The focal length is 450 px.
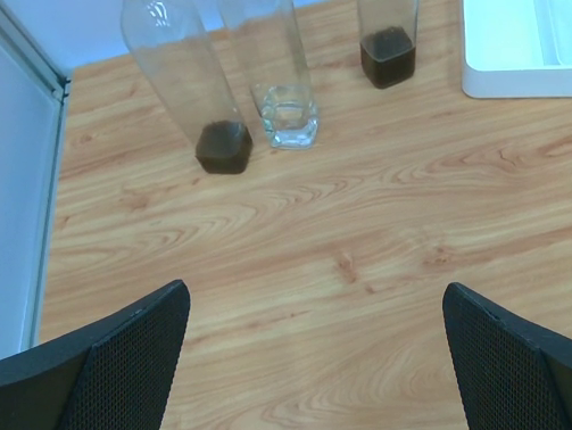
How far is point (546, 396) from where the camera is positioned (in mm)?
78

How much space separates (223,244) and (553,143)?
0.364 m

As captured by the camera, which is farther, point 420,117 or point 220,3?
point 420,117

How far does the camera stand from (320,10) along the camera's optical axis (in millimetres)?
639

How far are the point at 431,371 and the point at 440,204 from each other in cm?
16.7

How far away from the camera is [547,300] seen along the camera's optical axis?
370 mm

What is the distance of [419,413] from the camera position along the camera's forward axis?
34.9 centimetres

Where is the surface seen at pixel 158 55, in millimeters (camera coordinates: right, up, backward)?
(-105, 132, -381)

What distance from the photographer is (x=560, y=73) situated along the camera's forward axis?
446 mm

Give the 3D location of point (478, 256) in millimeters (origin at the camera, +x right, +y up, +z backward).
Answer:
(181, -39, -405)

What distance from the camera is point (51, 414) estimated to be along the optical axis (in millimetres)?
74

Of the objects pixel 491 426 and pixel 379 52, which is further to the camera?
pixel 379 52

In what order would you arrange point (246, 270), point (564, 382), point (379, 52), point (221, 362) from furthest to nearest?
point (379, 52) > point (246, 270) > point (221, 362) > point (564, 382)

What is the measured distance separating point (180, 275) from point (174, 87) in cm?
18.7

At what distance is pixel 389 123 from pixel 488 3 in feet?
0.767

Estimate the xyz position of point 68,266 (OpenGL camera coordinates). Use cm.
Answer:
(-23.9, -5.8, -50.4)

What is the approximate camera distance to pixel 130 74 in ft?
2.148

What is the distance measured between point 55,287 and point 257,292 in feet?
0.753

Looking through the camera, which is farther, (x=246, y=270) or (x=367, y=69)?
(x=367, y=69)

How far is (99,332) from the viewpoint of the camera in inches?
3.94

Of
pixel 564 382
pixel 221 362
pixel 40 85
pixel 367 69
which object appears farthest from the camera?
pixel 40 85

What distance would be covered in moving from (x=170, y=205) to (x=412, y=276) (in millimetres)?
281

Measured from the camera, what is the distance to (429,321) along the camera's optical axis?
0.385 metres
